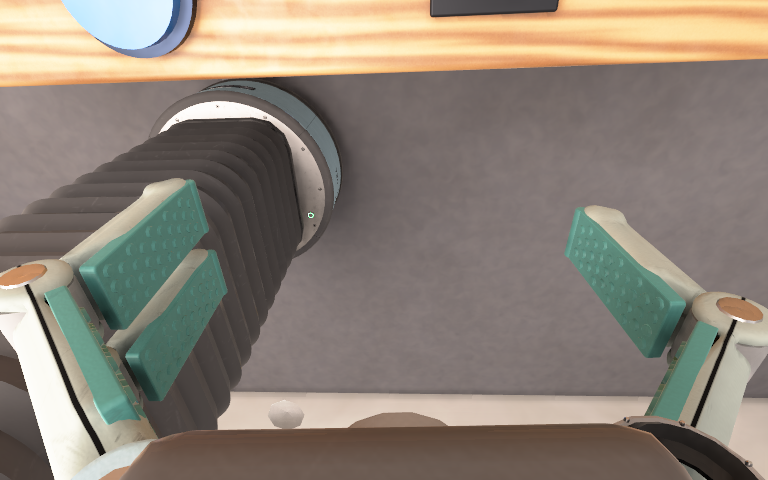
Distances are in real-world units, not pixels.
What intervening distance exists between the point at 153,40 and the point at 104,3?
48 mm

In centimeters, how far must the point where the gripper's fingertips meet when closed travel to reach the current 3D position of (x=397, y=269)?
132.5

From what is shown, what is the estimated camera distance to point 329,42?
397 mm

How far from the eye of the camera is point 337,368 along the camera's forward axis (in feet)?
5.749

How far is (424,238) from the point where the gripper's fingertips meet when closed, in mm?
1252

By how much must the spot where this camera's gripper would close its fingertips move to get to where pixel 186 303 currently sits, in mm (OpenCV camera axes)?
(-61, 21, -16)

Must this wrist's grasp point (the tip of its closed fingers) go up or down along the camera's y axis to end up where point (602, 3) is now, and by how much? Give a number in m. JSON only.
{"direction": "up", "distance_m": 0.222}

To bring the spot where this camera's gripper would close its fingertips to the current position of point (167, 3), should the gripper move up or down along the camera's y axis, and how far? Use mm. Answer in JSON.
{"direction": "up", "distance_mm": 217}

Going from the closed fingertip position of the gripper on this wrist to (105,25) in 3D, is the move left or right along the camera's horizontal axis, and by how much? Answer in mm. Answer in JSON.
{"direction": "left", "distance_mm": 268}

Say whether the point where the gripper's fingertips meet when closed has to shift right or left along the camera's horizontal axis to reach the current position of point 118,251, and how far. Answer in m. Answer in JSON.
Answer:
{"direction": "left", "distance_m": 0.062}

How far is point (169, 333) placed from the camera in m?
0.108

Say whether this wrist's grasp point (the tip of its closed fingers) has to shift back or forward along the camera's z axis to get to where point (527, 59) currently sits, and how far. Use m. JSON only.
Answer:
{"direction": "forward", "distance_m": 0.264}

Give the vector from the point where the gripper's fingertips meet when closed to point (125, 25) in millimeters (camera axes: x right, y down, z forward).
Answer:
(-249, -203, 240)

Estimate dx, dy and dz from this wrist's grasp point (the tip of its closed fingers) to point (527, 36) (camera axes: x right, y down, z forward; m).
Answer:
(0.140, -0.199, 0.254)

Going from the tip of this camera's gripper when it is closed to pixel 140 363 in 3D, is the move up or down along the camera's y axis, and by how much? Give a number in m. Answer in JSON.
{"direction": "down", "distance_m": 0.032}

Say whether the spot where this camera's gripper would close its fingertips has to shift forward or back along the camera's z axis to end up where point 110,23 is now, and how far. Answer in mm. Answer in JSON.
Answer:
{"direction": "forward", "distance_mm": 240}

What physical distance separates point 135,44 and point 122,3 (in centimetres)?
3.4

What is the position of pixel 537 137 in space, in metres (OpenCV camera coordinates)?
(0.461, -0.308, 1.174)

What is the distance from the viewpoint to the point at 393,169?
1.247 metres

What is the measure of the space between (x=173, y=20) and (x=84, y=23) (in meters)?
0.085
